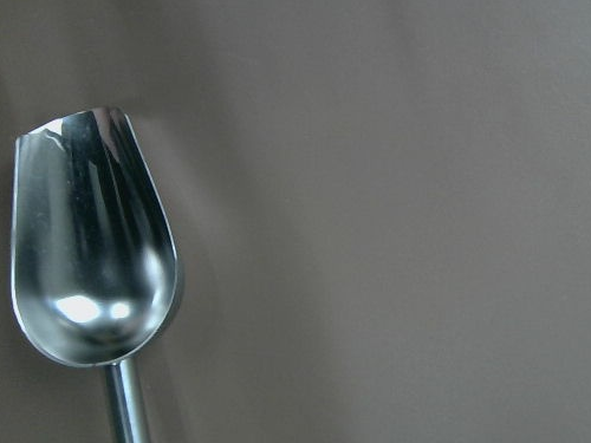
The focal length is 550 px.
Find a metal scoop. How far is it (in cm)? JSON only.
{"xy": [95, 277], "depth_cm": 30.7}
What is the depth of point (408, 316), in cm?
32.7
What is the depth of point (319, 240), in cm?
32.8
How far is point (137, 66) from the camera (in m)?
0.33
